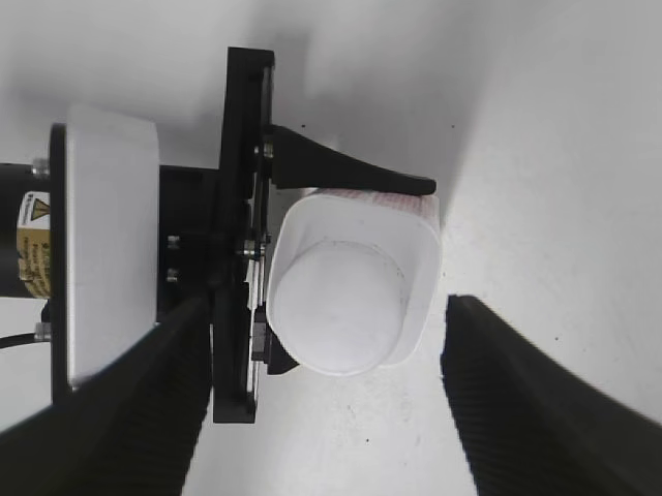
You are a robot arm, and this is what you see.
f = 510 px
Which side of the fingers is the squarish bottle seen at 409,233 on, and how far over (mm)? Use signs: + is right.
28

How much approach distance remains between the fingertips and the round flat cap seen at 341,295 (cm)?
2.5

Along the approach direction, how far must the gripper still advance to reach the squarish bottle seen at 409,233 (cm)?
5.1

